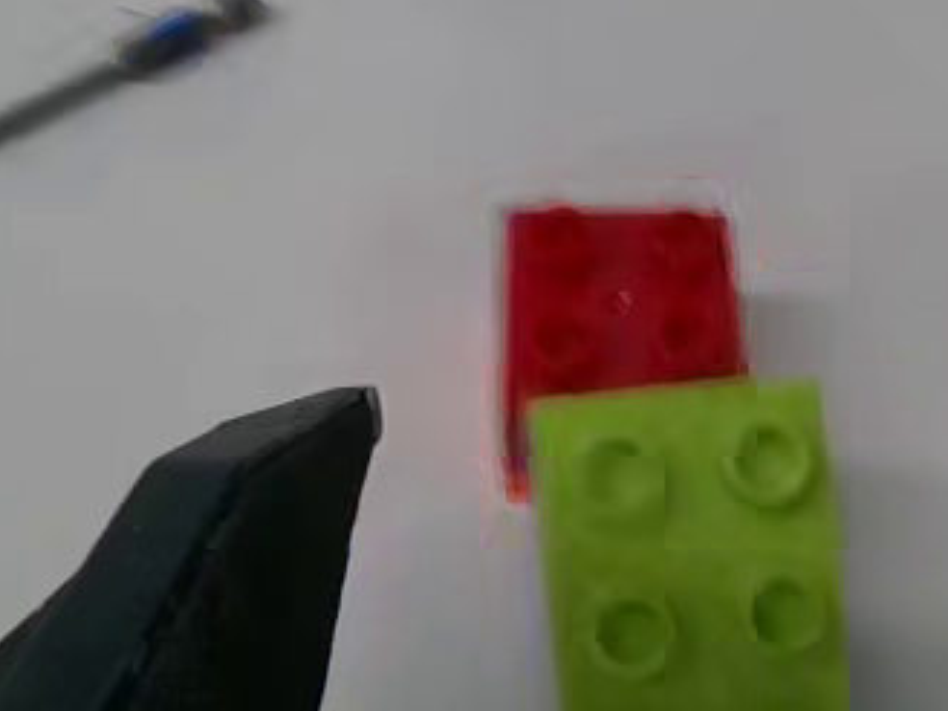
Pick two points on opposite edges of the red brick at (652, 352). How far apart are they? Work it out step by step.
Real span ≈ 3.0 cm
Edge pixels: (504, 352), (744, 352)
Span in the image = 744 − 504 = 240 px
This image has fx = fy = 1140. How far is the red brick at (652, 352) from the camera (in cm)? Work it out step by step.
Depth = focal length × real span ÷ span in the image = 1140 × 3.0 ÷ 240 = 14.2 cm
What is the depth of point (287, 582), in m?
0.080
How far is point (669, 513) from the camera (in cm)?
11.5
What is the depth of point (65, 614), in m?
0.064
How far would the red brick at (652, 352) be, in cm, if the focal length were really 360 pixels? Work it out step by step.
Depth = focal length × real span ÷ span in the image = 360 × 3.0 ÷ 240 = 4.5 cm
